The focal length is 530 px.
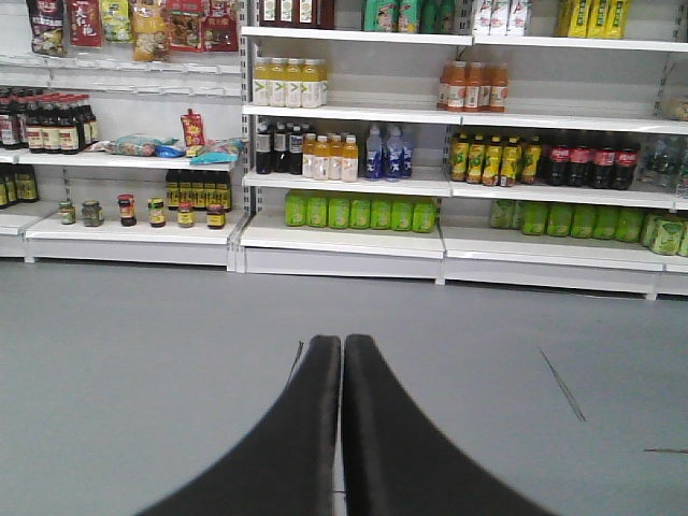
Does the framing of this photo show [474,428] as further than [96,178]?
No

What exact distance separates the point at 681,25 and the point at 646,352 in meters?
1.350

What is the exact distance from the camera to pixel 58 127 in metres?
2.231

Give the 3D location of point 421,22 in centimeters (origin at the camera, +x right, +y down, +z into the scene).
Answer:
(31.8, -88.7, 213.5)

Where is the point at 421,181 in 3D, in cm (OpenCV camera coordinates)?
(34.5, -27.1, 230.2)

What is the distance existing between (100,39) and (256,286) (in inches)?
50.76

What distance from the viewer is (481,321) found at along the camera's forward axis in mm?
2007

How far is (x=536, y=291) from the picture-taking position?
225.7 cm

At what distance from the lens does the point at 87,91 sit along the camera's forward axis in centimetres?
247.2

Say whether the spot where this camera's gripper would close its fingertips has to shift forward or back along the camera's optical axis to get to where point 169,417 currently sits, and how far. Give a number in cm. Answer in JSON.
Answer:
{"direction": "forward", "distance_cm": 134.8}

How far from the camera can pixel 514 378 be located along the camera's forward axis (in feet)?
5.545

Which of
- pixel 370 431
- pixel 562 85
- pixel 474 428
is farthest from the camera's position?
pixel 562 85

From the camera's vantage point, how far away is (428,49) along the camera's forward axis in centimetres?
231.0

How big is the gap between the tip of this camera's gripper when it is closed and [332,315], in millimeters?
1905

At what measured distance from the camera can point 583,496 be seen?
1268mm

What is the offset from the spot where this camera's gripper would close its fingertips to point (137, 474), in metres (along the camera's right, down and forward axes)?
(-0.488, 0.520, 1.159)

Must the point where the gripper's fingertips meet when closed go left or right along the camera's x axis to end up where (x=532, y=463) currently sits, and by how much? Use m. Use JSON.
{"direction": "right", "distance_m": 0.481}

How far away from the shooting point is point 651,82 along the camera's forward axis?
7.539 feet

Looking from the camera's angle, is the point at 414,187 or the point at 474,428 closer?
the point at 474,428

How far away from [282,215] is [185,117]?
626mm

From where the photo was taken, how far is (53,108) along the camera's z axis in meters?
2.220

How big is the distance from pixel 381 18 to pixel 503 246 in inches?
41.88

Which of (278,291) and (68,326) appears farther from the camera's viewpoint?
(278,291)

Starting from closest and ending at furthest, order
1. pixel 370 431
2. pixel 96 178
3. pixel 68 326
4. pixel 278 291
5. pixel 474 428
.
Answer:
pixel 370 431
pixel 474 428
pixel 68 326
pixel 278 291
pixel 96 178

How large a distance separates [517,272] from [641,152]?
2.630ft

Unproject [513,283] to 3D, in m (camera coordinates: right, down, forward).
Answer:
(0.726, 0.169, 2.268)

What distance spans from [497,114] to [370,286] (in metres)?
0.878
